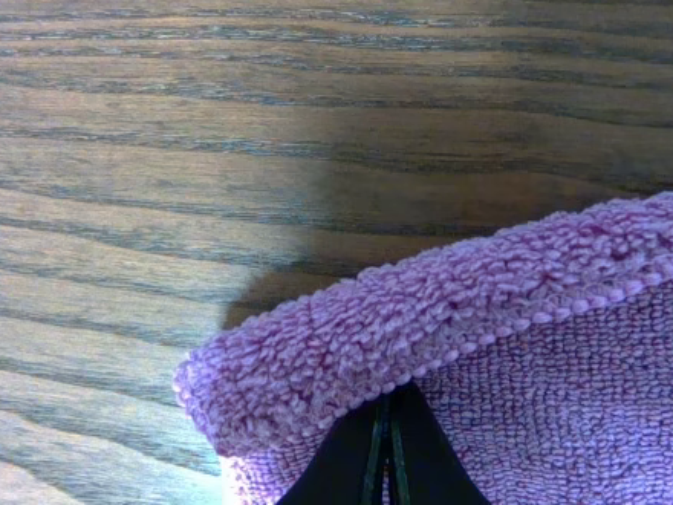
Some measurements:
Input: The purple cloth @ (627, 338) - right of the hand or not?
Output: Yes
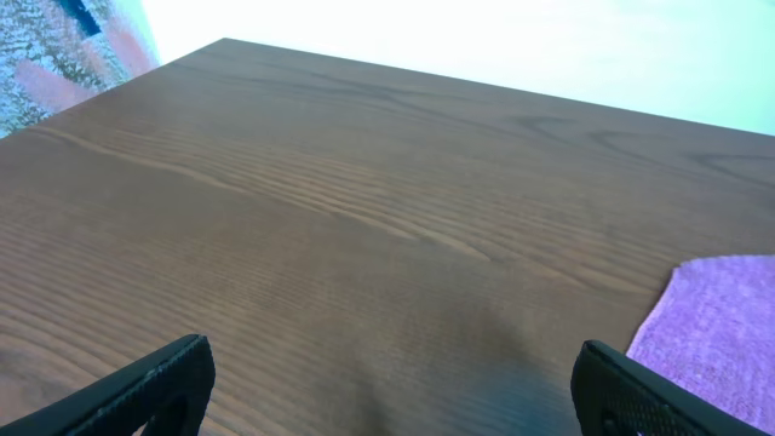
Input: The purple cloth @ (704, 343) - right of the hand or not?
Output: Yes
